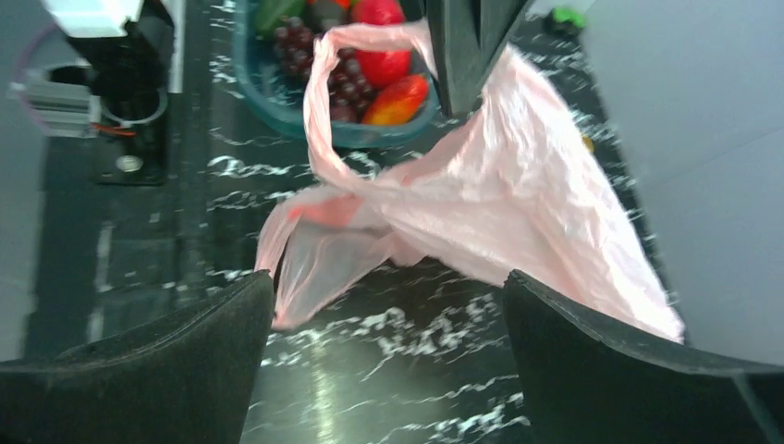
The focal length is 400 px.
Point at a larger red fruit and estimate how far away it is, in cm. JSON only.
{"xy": [385, 65], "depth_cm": 53.3}
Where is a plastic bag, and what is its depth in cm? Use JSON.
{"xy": [499, 205], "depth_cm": 22.8}
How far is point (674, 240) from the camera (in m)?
0.661
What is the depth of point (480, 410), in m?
0.479
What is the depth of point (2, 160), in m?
0.400
